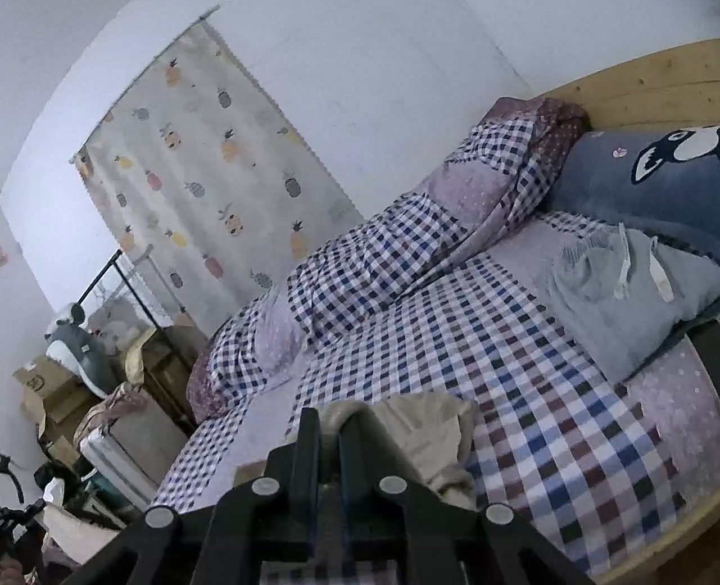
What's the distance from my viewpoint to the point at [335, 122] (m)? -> 1.445 m
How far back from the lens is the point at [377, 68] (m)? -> 1.351 m
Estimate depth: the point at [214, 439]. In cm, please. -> 103.5 cm
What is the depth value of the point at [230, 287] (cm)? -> 170.9 cm
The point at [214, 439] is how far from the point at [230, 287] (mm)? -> 879 mm
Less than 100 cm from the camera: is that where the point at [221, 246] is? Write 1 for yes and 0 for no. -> 0
